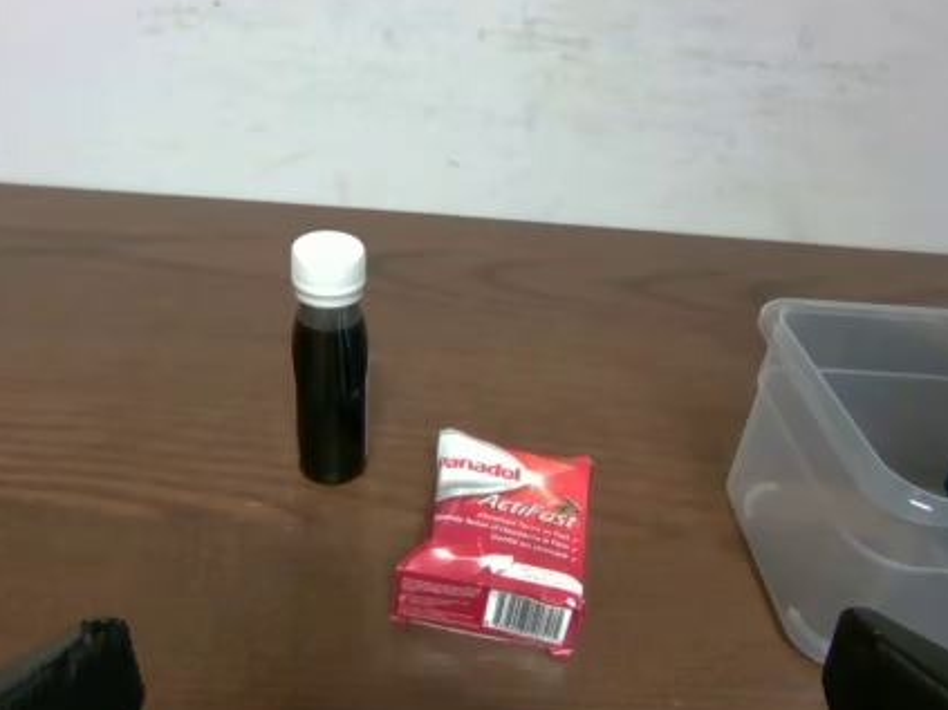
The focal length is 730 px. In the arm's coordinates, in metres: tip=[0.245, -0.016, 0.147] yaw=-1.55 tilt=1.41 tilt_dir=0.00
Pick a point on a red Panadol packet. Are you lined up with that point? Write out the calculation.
Red Panadol packet: pixel (496, 540)
Where the gripper would land if it went straight down: below the image
Gap right in the image: about 0.026 m
Gap up in the image: about 0.133 m
Image right, in the arm's axes = (cos(yaw), sin(yaw)) = (cos(-1.55), sin(-1.55)) = (0.021, -1.000)
Image up, in the arm's axes = (-sin(yaw), cos(yaw)) = (1.000, 0.021)
Move = gap right * image right + gap up * image up = 0.026 * (0.021, -1.000) + 0.133 * (1.000, 0.021) = (0.134, -0.023) m
New position = tip + move = (0.245, -0.016) + (0.134, -0.023) = (0.379, -0.039) m
Distance to move = sqrt(0.134^2 + (-0.023)^2) = 0.136 m
Lined up (within 0.02 m)? 0.136 >= 0.02, so no
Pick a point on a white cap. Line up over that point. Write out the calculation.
White cap: pixel (330, 267)
Where the gripper would land if it went straight down: below the image
Gap right in the image: about -0.047 m
Gap up in the image: about 0.201 m
Image right, in the arm's axes = (cos(yaw), sin(yaw)) = (cos(-1.55), sin(-1.55)) = (0.021, -1.000)
Image up, in the arm's axes = (-sin(yaw), cos(yaw)) = (1.000, 0.021)
Move = gap right * image right + gap up * image up = -0.047 * (0.021, -1.000) + 0.201 * (1.000, 0.021) = (0.200, 0.051) m
New position = tip + move = (0.245, -0.016) + (0.200, 0.051) = (0.445, 0.035) m
Distance to move = sqrt(0.200^2 + 0.051^2) = 0.206 m
Lined up before moving (within 0.02 m)? 0.206 >= 0.02, so no
